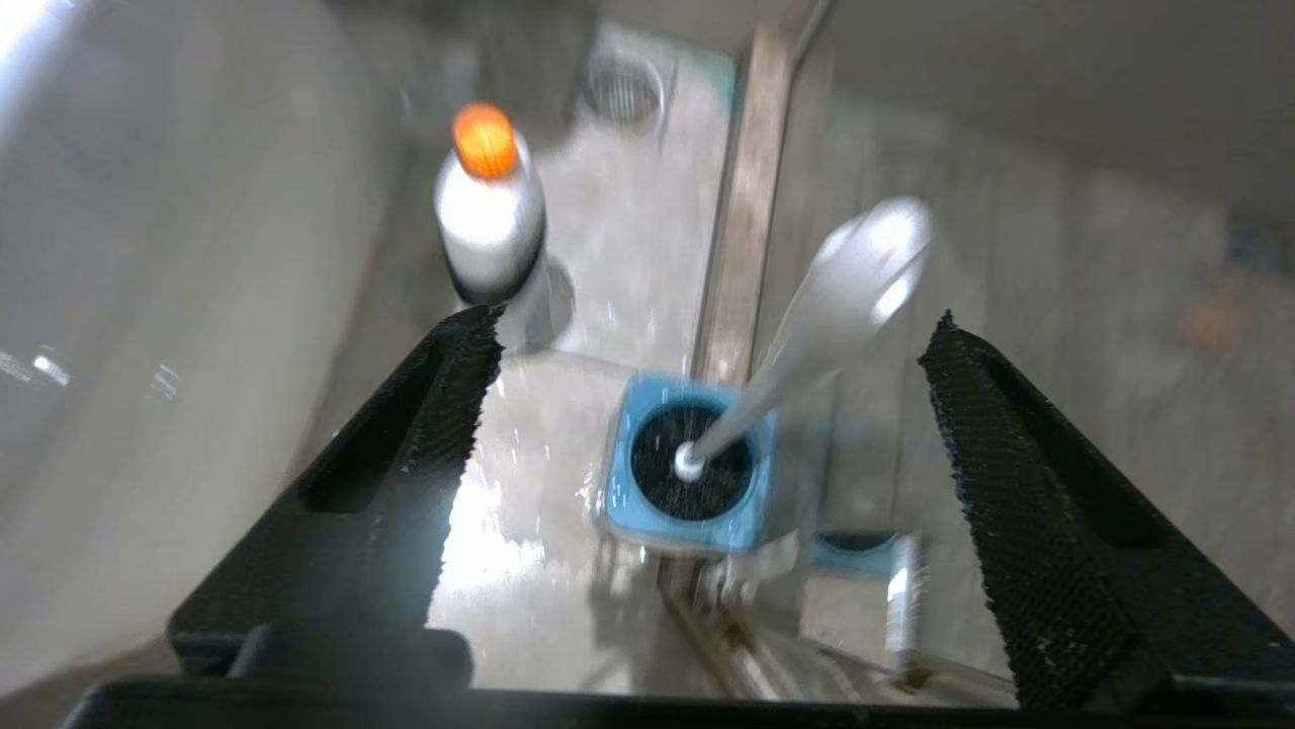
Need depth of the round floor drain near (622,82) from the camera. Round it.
~72 centimetres
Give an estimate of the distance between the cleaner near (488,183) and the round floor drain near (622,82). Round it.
~42 centimetres
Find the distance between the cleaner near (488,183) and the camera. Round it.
~36 centimetres
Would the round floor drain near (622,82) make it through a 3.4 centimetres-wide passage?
No
